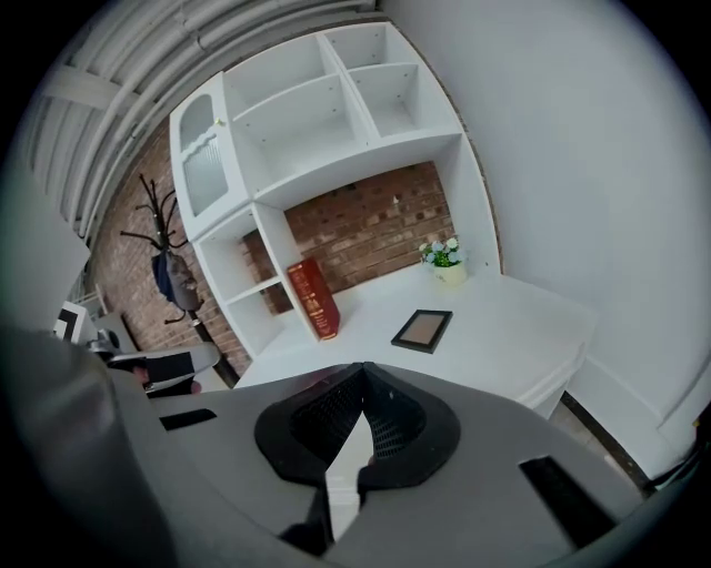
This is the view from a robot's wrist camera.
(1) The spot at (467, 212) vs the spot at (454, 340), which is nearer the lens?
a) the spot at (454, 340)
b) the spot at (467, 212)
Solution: a)
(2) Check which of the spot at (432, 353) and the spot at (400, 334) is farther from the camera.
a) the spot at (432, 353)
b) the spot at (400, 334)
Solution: b)
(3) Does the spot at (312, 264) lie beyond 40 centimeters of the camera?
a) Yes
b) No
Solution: a)
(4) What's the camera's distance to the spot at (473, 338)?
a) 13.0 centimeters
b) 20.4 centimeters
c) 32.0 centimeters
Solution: c)
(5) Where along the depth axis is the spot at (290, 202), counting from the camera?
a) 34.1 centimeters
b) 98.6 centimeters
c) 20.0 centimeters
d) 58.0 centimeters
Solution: d)
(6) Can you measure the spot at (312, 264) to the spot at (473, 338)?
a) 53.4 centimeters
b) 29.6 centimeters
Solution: a)
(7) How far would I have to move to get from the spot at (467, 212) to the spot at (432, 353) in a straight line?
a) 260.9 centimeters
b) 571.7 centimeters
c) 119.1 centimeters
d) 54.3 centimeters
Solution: d)
